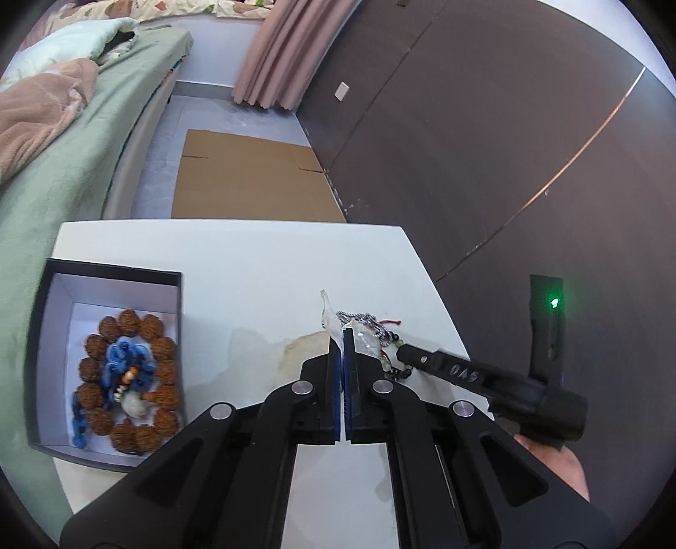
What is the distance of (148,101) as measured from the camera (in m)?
0.508

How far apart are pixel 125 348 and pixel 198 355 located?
0.058 m

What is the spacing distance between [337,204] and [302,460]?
1075 mm

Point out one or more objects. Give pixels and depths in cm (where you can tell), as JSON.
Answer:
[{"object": "dark box", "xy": [113, 296]}, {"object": "brown bead bracelet", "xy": [126, 371]}, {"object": "clear plastic bag", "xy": [331, 319]}, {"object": "dark wall panel", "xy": [507, 127], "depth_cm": 51.2}, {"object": "white table", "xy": [253, 270], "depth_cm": 23.1}]

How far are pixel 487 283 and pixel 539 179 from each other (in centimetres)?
31.0

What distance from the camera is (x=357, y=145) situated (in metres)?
1.025

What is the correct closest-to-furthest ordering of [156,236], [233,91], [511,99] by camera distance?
[156,236], [511,99], [233,91]

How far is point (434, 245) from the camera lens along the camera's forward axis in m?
0.752

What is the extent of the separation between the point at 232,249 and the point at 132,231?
0.104 meters

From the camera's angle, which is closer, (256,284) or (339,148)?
(256,284)

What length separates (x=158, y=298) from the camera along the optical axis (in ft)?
0.466

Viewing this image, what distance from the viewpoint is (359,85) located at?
3.225ft

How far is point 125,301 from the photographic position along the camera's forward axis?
134mm

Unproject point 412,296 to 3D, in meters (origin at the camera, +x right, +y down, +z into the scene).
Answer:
(0.093, 0.031, 0.314)

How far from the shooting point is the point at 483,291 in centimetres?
61.8

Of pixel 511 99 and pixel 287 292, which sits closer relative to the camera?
pixel 287 292

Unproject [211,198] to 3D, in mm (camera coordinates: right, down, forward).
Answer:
(-449, -257, 817)

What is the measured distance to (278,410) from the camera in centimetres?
6.7
